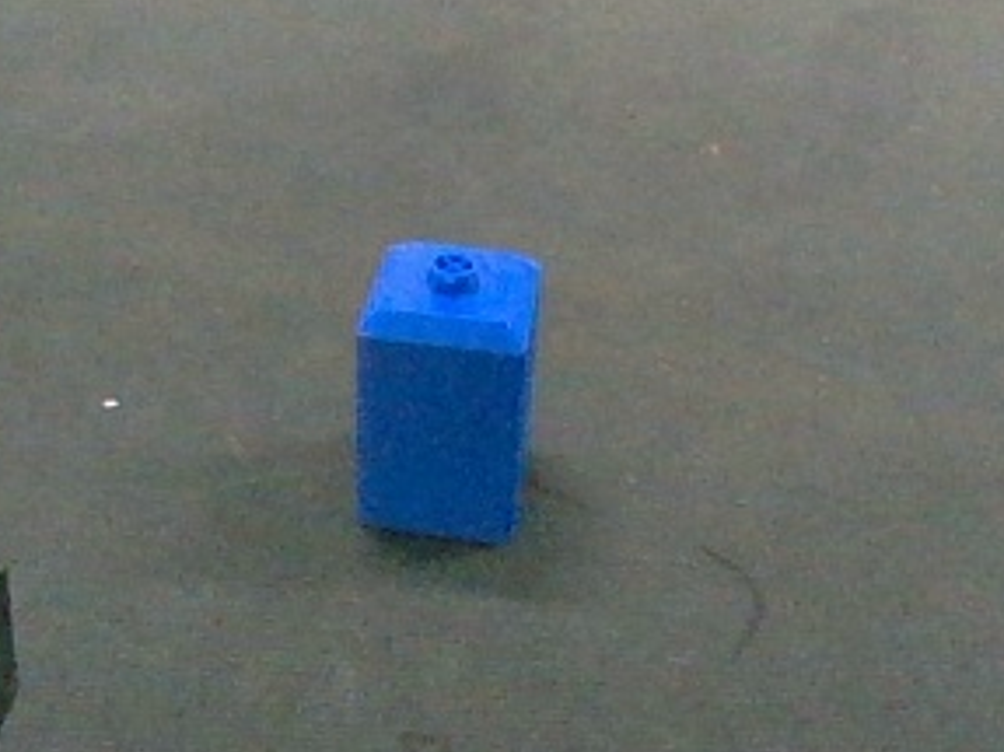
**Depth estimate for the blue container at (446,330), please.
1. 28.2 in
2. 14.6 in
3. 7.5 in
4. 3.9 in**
2

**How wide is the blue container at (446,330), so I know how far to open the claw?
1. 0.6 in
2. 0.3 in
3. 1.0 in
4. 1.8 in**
4

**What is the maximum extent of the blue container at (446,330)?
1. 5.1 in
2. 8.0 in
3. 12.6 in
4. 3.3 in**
4

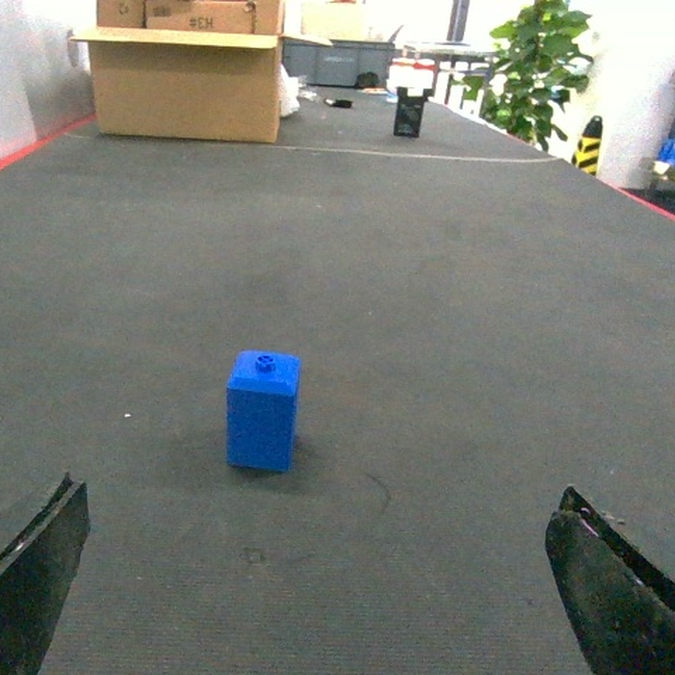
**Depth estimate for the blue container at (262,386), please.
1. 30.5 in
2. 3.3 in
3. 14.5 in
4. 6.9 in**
3

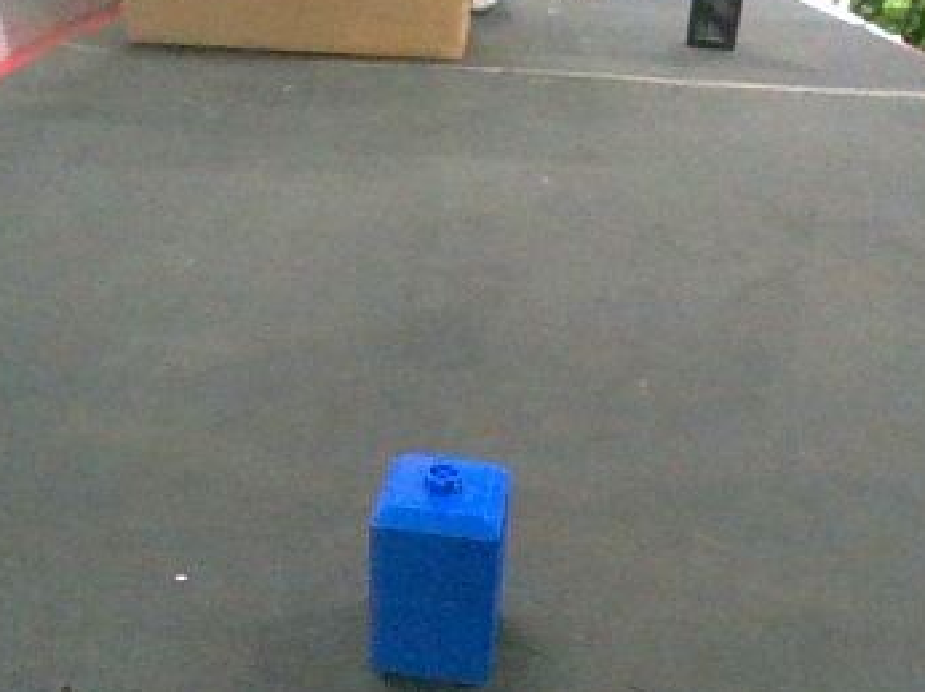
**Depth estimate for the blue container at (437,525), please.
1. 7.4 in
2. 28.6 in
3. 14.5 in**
3

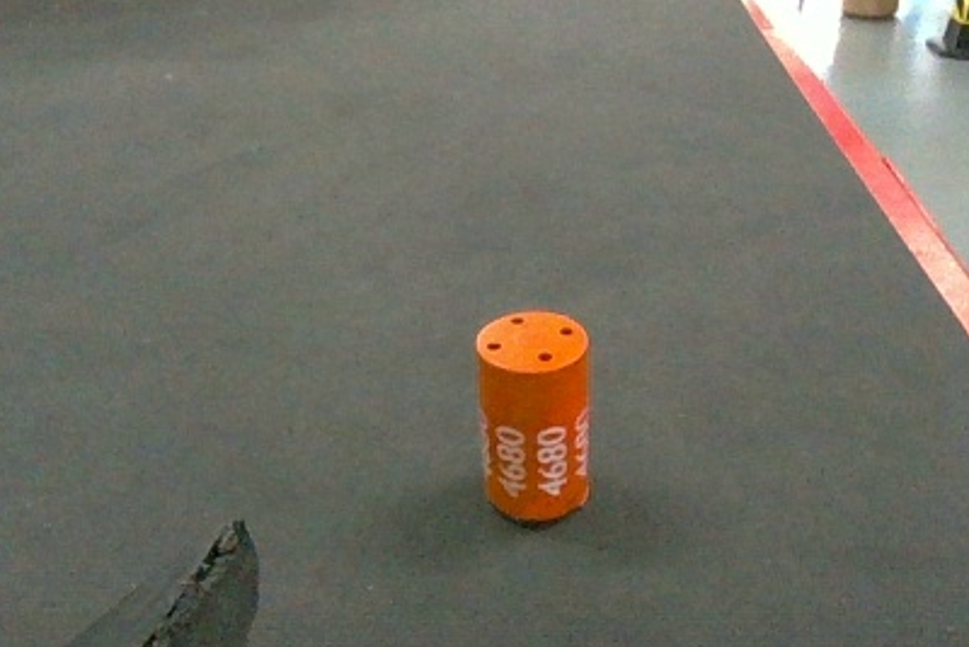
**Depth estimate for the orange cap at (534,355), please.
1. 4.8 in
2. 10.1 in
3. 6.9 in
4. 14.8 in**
4

